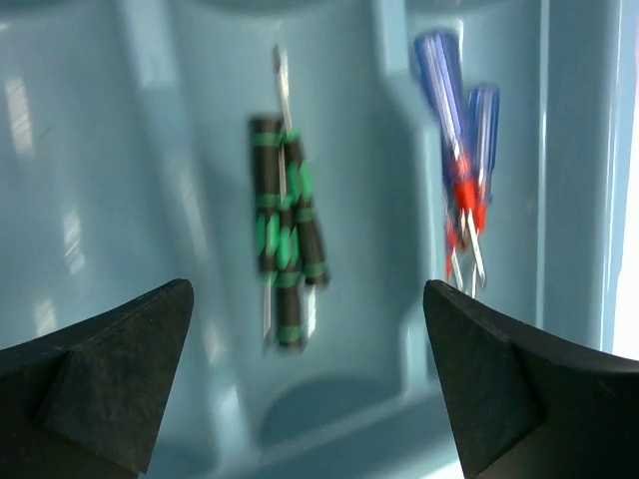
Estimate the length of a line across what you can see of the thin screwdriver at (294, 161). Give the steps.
Real span ≈ 14.4 cm
Edges: (274, 48), (318, 286)
Apparent span = sqrt((318 - 274)^2 + (286 - 48)^2) = 242 px
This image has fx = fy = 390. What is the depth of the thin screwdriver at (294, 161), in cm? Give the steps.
Distance = focal length * real span / apparent span = 390 * 14.4 / 242 = 23.2 cm
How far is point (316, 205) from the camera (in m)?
0.244
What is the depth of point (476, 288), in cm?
30.4
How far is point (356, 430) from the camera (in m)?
0.233
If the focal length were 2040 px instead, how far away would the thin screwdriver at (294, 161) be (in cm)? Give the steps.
Distance = focal length * real span / apparent span = 2040 * 14.4 / 242 = 121.4 cm
